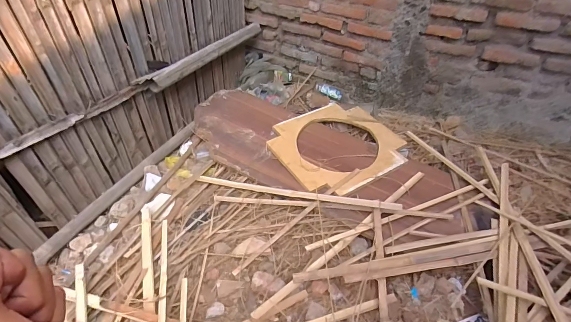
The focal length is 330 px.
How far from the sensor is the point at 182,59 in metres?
1.26

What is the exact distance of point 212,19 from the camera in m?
1.39

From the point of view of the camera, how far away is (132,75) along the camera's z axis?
3.645 feet

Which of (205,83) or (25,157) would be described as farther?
(205,83)

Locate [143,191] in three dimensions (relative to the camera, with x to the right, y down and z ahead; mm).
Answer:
(-498, 107, 1170)

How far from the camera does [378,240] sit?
1020 mm

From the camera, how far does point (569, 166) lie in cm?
136.9

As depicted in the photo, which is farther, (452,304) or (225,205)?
(225,205)

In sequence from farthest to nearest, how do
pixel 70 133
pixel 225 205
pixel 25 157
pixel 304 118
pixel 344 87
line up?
pixel 344 87
pixel 304 118
pixel 225 205
pixel 70 133
pixel 25 157

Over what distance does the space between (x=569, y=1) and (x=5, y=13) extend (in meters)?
1.69

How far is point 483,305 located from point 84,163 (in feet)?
4.09

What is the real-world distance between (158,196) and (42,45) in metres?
0.55

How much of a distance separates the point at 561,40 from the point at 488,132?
43.6cm

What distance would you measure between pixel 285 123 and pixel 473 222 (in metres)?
0.78

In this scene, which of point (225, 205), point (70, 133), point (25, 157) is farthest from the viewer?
point (225, 205)

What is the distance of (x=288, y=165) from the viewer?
124.6 cm

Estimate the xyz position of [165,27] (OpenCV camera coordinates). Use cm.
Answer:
(-42.6, -47.4, 118.6)

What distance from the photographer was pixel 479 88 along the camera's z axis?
1445 mm

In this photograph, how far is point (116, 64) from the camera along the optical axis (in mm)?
1045

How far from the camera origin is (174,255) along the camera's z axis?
1001 mm

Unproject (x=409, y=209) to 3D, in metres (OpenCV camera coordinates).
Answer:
(0.405, 0.158, 1.098)

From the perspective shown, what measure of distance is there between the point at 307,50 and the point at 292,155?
0.66 meters

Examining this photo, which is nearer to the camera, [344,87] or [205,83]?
[205,83]
